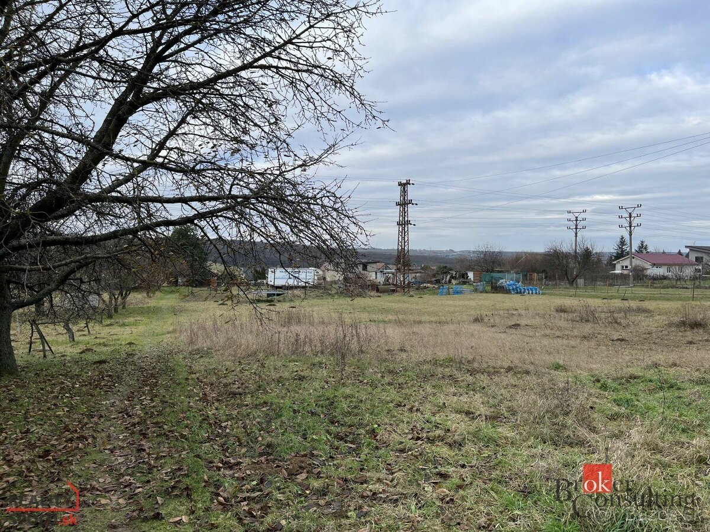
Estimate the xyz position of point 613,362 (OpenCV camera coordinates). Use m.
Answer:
(5.92, 2.21, 10.44)

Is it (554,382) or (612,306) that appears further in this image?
(612,306)

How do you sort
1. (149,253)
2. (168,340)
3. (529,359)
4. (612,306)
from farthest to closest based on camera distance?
(612,306), (168,340), (529,359), (149,253)

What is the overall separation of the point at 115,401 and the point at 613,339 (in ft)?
49.8

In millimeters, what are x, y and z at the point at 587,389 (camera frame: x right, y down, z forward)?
(3762, 2008, 7395)

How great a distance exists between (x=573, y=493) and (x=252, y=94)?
626cm

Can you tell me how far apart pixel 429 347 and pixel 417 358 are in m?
1.77

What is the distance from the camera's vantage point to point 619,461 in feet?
13.7

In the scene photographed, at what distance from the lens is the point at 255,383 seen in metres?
8.62

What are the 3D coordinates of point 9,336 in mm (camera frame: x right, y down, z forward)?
(-7215, 1475, 9523)

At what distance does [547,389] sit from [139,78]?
7463 millimetres

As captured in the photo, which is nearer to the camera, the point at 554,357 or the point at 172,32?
the point at 172,32

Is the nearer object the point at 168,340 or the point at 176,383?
the point at 176,383

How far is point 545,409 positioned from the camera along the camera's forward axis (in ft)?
19.1

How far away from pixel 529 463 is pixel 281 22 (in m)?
6.26

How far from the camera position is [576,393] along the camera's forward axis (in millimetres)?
6863

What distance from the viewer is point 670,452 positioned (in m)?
4.57

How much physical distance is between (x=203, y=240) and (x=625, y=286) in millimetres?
59058

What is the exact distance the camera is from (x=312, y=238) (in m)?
5.53

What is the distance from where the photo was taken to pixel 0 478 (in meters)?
4.49

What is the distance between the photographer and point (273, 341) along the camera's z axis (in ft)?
41.4

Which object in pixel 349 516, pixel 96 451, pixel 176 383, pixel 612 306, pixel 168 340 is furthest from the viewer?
pixel 612 306

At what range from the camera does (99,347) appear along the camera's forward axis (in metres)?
15.0
